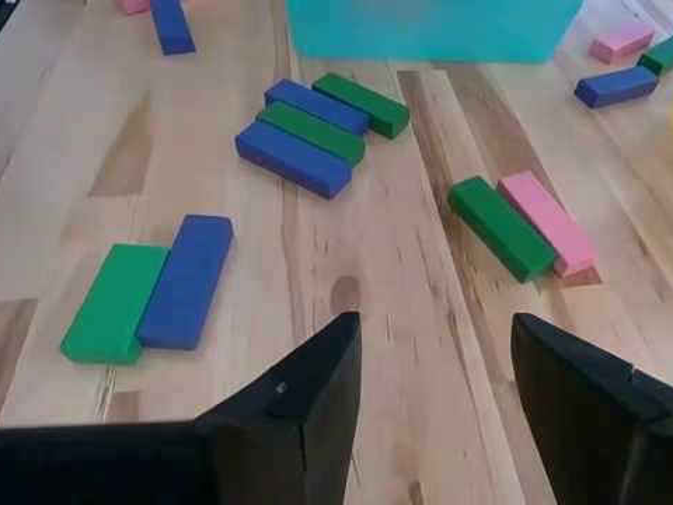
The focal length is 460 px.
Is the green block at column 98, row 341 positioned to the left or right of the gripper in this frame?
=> Left.
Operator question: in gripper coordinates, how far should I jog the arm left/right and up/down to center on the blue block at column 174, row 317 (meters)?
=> Left by 0.120 m / down by 0.048 m.
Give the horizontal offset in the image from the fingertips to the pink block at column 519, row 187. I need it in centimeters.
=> Right by 6.3 cm.
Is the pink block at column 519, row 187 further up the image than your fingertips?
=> Yes.
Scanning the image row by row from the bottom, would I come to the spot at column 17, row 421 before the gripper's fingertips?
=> Yes.
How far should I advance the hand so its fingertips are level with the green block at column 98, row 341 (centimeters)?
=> Around 8.1 cm.
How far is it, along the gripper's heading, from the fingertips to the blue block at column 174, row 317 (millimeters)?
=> Around 94 mm.
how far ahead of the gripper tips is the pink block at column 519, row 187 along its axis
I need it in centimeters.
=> Around 19.5 cm.
